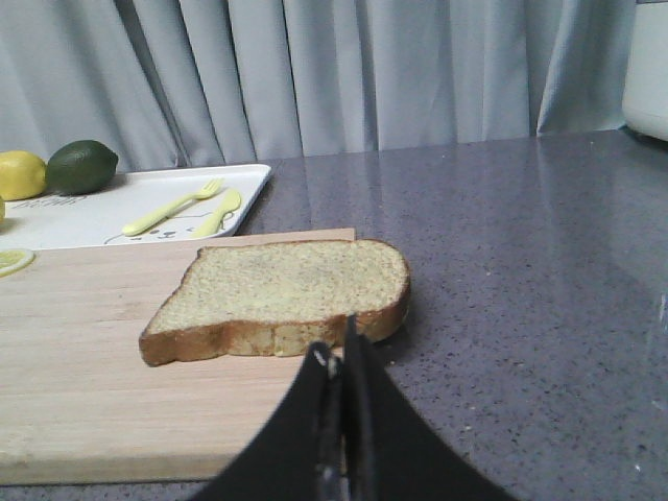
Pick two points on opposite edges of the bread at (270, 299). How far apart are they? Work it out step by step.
Physical size ≈ 14.0 cm
Opposite edges: (160, 307), (410, 290)
Apparent size = √((410 - 160)² + (307 - 290)²) = 251 px
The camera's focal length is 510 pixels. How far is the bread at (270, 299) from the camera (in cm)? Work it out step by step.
Distance from the camera = focal length · physical size / apparent size = 510 · 14.0 / 251 = 28.4 cm
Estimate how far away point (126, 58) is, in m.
0.708
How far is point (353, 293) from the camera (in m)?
0.283
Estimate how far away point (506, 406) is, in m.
0.238
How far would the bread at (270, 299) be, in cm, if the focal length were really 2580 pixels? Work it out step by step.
Distance from the camera = focal length · physical size / apparent size = 2580 · 14.0 / 251 = 143.9 cm
